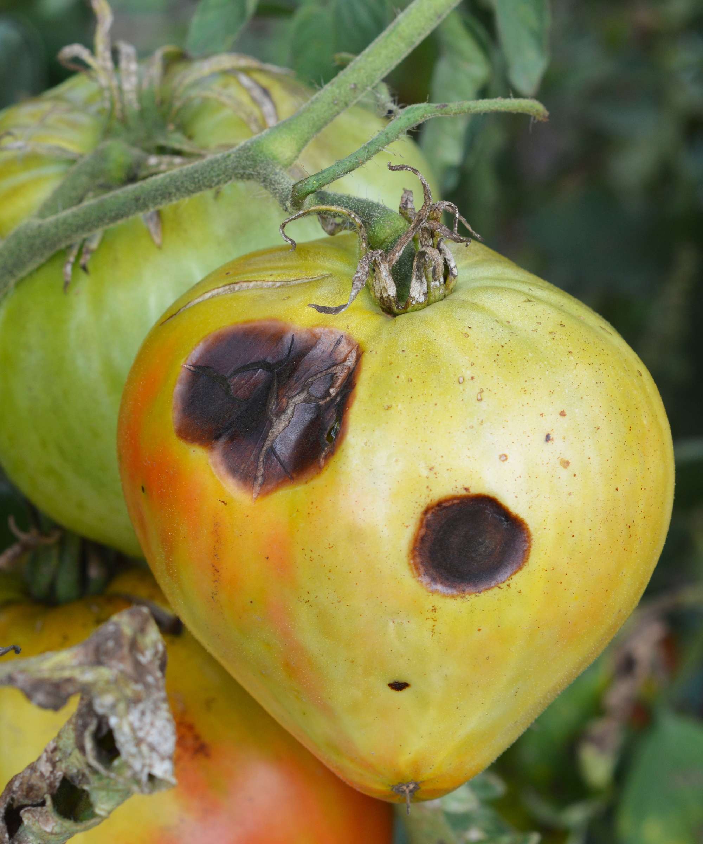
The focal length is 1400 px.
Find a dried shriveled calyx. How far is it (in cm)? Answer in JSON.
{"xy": [389, 256], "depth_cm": 22.4}
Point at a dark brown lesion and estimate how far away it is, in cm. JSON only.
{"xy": [268, 401], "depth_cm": 22.2}
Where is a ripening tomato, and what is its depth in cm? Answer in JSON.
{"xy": [397, 500], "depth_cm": 21.0}
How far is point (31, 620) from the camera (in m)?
0.296
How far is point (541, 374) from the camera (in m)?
0.217
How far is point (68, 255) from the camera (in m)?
0.276
